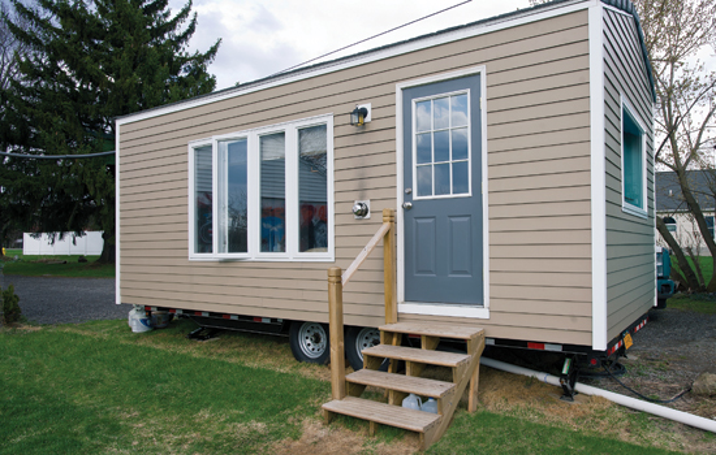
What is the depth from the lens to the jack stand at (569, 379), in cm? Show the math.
Edge pixels: (574, 357), (566, 400)
Actual span across the line of sight ~ 33.2 cm
Span in pixels = sqrt((574 - 566)**2 + (400 - 357)**2) = 44 px
Focal length ~ 480 px
Depth = focal length * actual span / span in pixels = 480 * 33.2 / 44 = 362.2 cm
